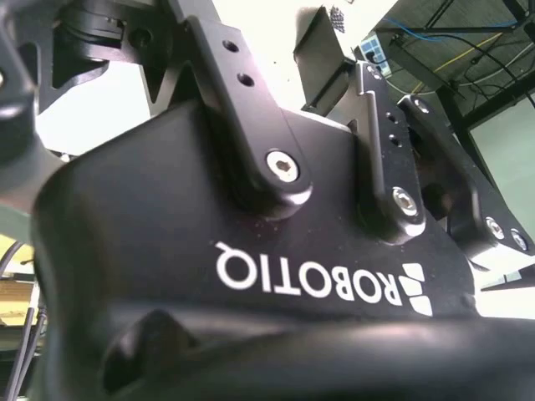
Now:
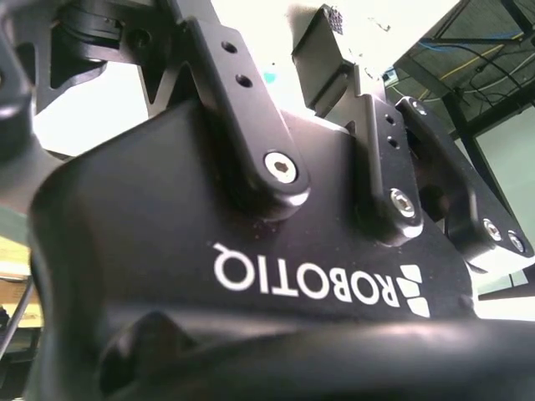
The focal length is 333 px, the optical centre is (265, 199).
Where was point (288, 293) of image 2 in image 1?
moved
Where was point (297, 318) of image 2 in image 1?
moved
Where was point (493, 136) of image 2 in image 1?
[488, 129]
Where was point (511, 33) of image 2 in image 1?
[505, 23]
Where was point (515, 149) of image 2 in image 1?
[511, 142]
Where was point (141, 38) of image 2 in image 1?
moved
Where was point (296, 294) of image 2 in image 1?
moved
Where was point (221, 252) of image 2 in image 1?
moved
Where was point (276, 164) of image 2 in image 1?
moved
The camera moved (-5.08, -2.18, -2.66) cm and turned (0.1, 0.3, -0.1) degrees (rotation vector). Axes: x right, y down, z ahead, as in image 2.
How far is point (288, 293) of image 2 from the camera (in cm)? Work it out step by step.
In image 1: it moved, so can't triangulate
Depth ≈ 6.9 cm
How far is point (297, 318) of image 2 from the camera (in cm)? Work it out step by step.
In image 1: it moved, so can't triangulate
Depth ≈ 6.7 cm
